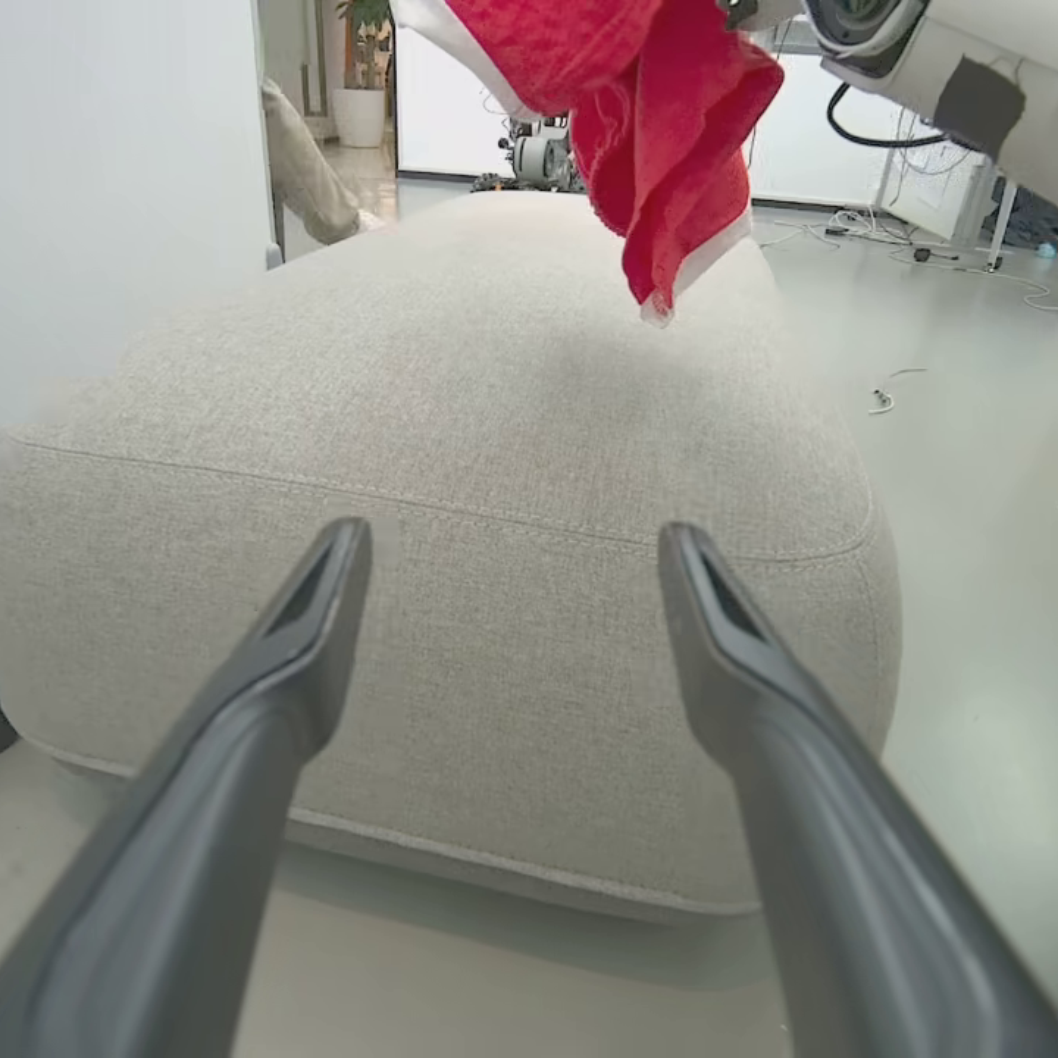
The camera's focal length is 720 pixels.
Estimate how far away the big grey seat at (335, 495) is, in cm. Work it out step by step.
Real span ≈ 48.5 cm
Opposite edges: (22, 423), (898, 626)
Span in pixels = √((898 - 22)² + (626 - 423)²) = 899 px
Depth = focal length · real span / span in pixels = 720 · 48.5 / 899 = 38.8 cm
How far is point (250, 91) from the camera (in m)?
1.202
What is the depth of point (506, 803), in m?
0.387
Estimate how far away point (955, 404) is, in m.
1.441
